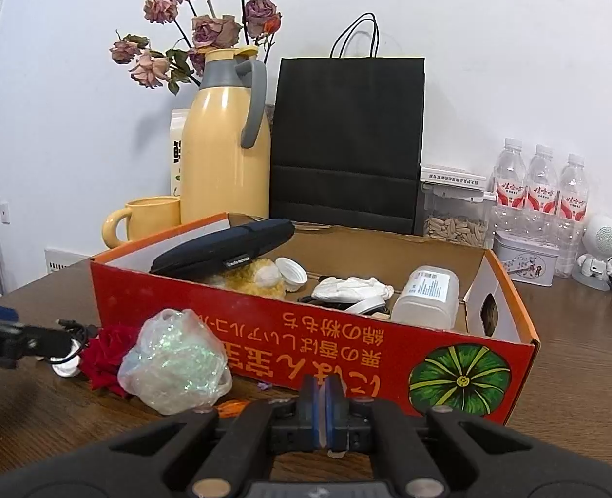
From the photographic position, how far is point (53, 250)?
108.8 cm

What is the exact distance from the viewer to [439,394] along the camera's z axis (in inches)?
7.36

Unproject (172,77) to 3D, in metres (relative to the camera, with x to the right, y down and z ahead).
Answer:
(-0.244, -0.321, 0.584)

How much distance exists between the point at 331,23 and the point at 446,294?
24.89 inches

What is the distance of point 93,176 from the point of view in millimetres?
938

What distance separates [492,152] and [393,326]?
55.2 cm

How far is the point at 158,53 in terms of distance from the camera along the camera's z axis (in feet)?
1.781

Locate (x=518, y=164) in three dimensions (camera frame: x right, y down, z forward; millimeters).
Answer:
(373, -162, 556)

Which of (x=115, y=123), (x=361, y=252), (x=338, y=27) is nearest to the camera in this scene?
(x=361, y=252)

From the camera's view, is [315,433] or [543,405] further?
[543,405]

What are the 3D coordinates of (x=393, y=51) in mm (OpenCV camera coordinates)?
(161, -384, 611)

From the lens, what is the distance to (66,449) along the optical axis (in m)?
0.155

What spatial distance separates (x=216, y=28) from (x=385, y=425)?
0.600m

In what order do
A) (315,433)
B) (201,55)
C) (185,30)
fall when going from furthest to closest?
(185,30), (201,55), (315,433)

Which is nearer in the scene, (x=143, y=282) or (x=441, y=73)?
(x=143, y=282)

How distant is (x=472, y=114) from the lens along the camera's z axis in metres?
0.592

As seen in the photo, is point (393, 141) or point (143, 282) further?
point (393, 141)

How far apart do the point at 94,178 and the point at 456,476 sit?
1131 mm

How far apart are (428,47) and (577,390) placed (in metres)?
0.619

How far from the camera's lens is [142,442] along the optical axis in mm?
66

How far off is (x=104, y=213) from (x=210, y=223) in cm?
71.2

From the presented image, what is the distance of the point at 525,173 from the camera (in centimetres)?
55.9

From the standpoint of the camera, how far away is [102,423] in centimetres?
18.2
